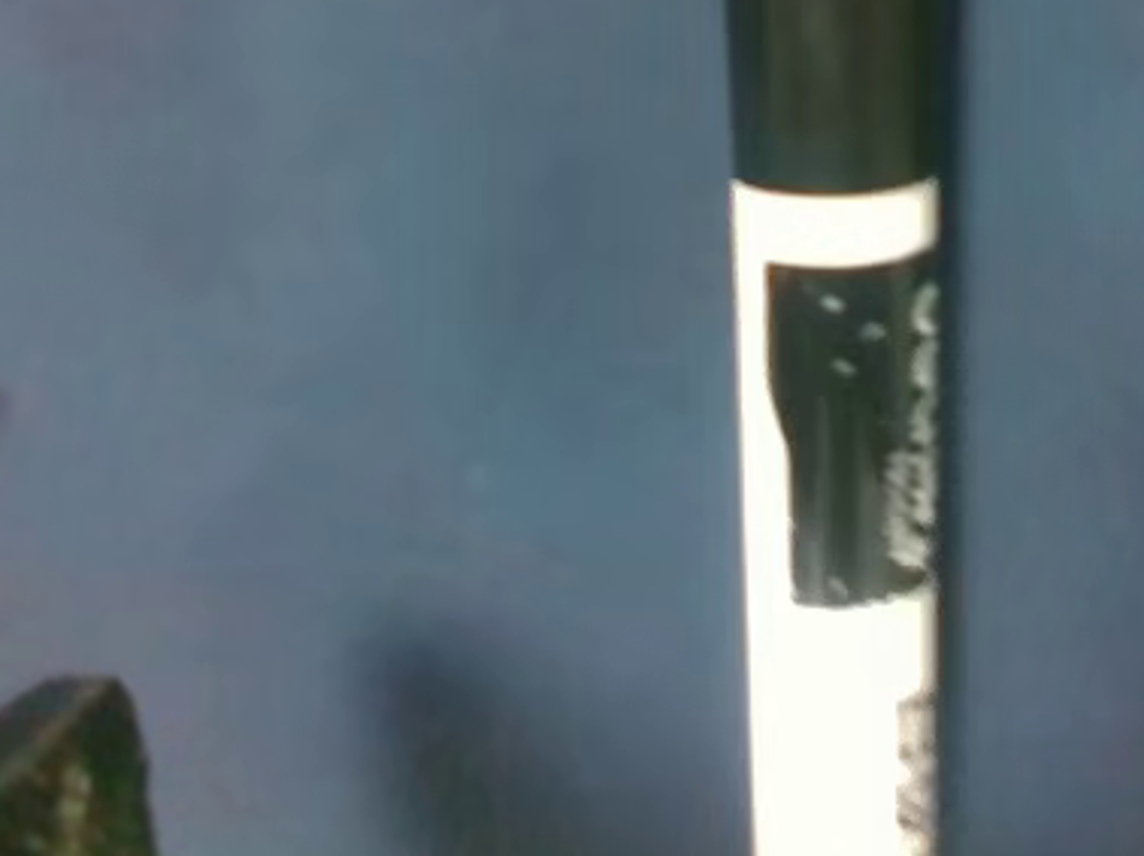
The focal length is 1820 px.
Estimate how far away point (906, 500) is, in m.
0.139
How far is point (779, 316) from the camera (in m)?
0.132
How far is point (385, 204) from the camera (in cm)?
14.7
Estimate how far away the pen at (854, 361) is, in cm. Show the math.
True size: about 1.5 cm
Opposite edges: (739, 361), (939, 361)
Size in the image = 939 - 739 = 200 px
Depth = focal length * true size / size in the image = 1820 * 1.5 / 200 = 13.7 cm
